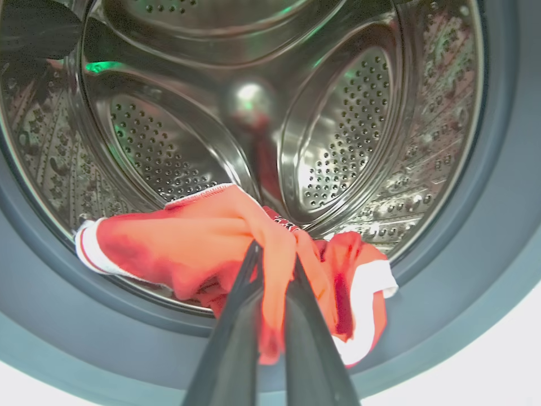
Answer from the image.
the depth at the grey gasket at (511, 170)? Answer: I'd say 13.4 centimetres.
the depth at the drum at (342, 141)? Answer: I'd say 42.9 centimetres.
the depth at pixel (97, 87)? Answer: I'd say 40.6 centimetres.
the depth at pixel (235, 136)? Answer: I'd say 43.9 centimetres.
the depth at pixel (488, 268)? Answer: I'd say 13.5 centimetres.
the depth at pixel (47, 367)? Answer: I'd say 13.6 centimetres.
